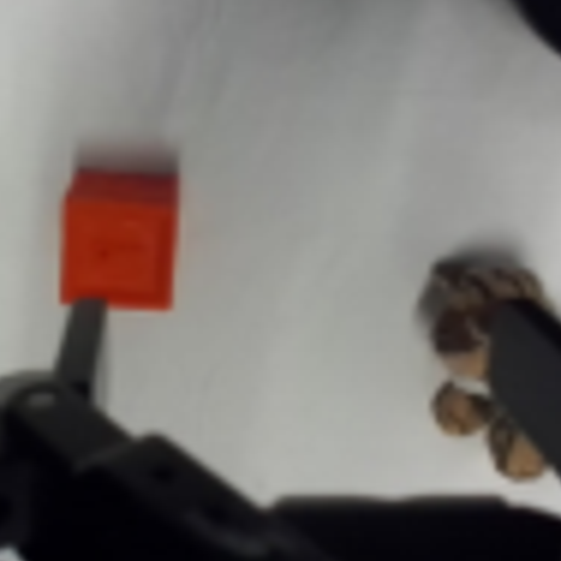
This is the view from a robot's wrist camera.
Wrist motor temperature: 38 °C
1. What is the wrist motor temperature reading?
The wrist motor temperature is 38 °C.
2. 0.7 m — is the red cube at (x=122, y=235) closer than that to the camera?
yes
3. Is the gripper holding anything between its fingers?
No, nothing appears to be gripped between the fingers.
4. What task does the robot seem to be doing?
It seems to be reaching toward objects on a pale surface, perhaps to pick one up, though the exact task isn't clear.
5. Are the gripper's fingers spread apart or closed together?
Spread apart
